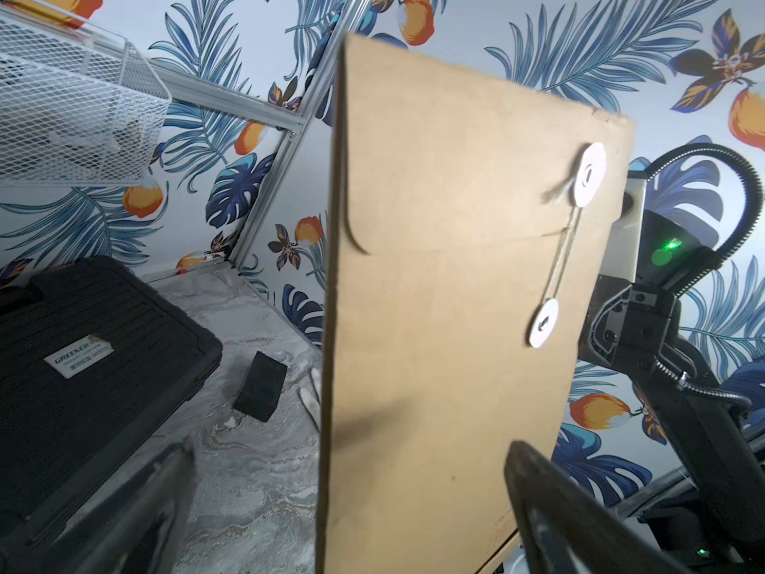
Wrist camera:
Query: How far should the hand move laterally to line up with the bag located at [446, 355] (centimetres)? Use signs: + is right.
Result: +3.6
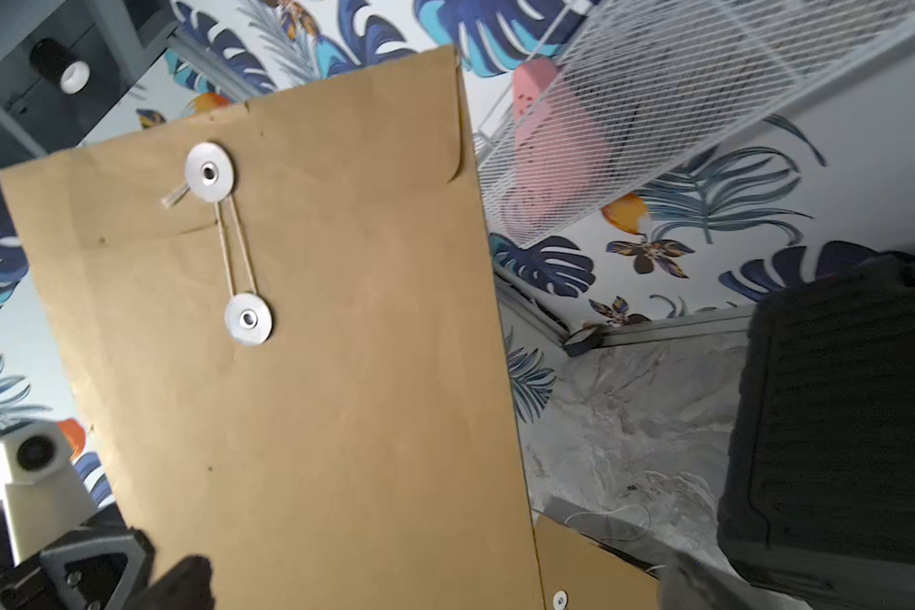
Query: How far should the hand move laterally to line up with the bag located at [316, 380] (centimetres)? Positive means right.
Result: -6.1
